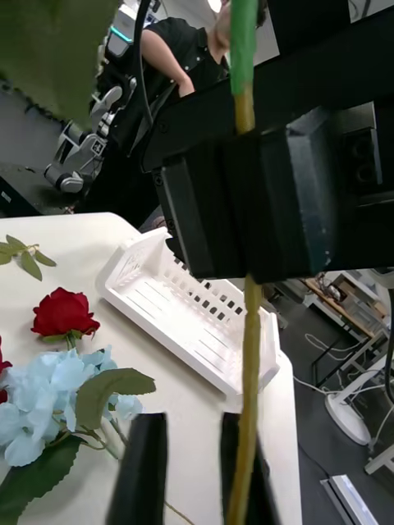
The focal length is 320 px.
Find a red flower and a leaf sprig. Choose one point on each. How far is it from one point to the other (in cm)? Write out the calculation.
Red flower: pixel (59, 312), depth ≈ 44.1 cm
Leaf sprig: pixel (28, 256), depth ≈ 57.5 cm
Difference in the image plane ≈ 13.9 cm
Depth difference = 57.5 - 44.1 = 13.4 cm
Distance = √(difference in the image plane² + depth difference²) = √(13.9² + 13.4²) = 19.3 cm
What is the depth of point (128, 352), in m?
0.539
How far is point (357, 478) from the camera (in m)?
2.148
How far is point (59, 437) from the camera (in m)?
0.308
